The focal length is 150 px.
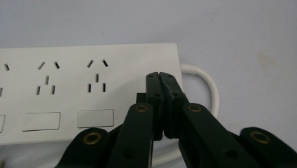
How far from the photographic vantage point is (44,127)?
0.122 metres

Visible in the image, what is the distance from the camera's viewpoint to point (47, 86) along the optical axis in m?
0.132

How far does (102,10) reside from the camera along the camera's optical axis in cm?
18.4

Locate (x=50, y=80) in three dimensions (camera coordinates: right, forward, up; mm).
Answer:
(-87, 134, 4)

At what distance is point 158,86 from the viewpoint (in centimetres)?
9.1

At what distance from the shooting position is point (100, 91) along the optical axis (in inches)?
5.22

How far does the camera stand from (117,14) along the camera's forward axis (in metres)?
0.183

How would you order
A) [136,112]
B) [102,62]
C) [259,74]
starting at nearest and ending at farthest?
[136,112]
[102,62]
[259,74]

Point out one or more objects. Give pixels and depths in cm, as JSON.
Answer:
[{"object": "strip", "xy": [70, 87], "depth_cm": 13.3}]

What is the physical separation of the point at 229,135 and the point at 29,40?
21.1 centimetres

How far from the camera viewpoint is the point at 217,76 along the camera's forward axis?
16.6 cm

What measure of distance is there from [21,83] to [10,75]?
13 millimetres

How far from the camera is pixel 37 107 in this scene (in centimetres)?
12.7

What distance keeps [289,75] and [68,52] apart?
0.235 metres

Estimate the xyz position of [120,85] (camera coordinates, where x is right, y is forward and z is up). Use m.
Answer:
(-0.025, 0.135, -0.001)

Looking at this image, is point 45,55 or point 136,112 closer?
point 136,112

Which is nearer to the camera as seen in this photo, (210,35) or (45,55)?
(45,55)

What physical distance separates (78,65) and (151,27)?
9.5cm
